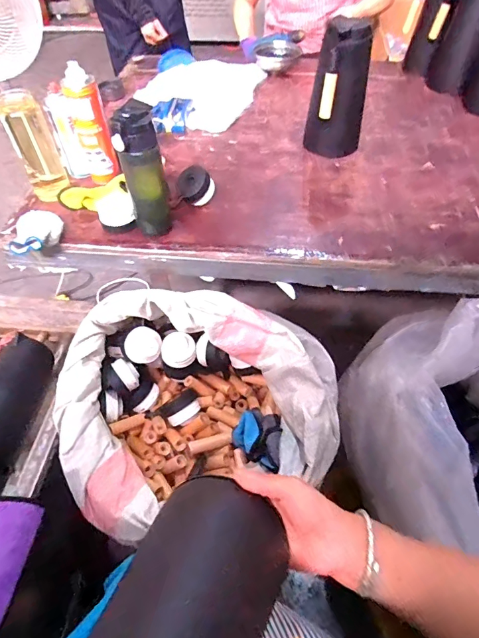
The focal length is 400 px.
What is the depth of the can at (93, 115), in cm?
81.2
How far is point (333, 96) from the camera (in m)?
0.810
